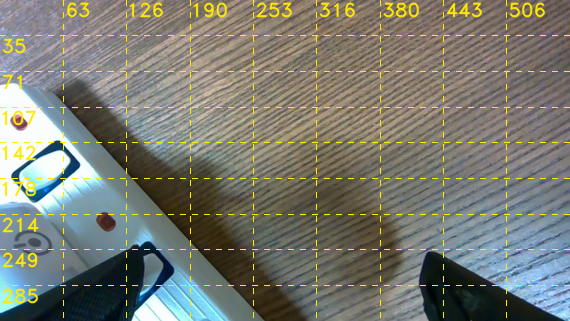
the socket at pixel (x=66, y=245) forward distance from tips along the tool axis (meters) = 0.005
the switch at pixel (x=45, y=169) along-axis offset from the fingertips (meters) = 0.025
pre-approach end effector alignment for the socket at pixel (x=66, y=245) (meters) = 0.075 left / 0.003 up
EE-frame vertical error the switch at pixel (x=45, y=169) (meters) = 0.022 up
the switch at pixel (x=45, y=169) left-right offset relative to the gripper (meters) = 0.091 left
